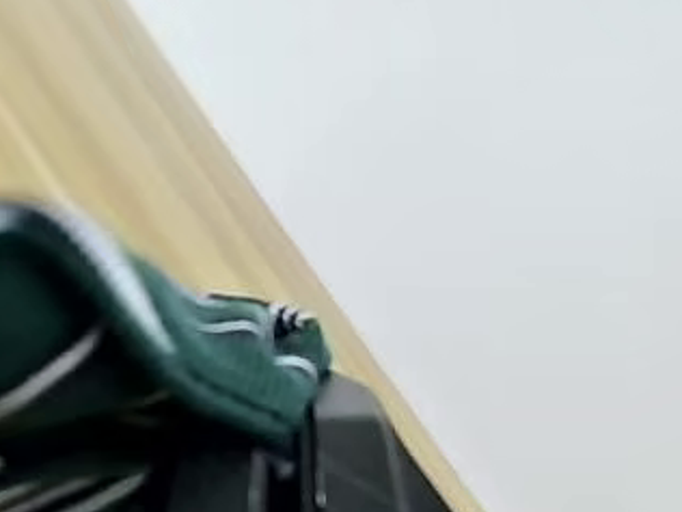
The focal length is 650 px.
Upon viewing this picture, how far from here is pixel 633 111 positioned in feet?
2.00

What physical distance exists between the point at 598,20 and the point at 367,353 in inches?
13.33

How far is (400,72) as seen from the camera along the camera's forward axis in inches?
25.38

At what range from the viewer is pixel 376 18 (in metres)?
0.65

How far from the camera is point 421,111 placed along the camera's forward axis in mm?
642

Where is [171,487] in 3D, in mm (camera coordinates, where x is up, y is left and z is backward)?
(-23, 17, -61)

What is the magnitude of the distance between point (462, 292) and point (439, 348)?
5.6 cm

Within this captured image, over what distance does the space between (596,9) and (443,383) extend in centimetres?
33.7

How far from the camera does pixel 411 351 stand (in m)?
0.64

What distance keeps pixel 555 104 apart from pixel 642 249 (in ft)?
0.47

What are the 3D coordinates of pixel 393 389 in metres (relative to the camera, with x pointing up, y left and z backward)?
(-0.130, -0.051, -0.641)

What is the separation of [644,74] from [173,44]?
0.43 m

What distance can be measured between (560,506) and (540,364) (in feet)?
0.43

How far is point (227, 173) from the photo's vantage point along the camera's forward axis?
64.7 cm

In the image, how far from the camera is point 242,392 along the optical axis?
70 mm

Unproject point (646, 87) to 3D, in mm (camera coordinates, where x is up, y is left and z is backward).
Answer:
(132, -241, -606)

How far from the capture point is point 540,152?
2.048 ft

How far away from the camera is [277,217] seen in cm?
67.3
